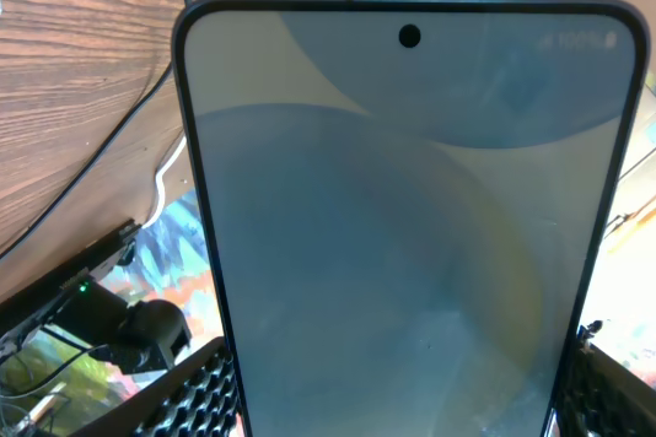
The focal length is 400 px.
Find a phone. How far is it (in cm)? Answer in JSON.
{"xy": [407, 124], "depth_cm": 6.9}
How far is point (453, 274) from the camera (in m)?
0.08
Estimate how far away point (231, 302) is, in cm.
8.3
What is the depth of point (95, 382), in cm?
143.0
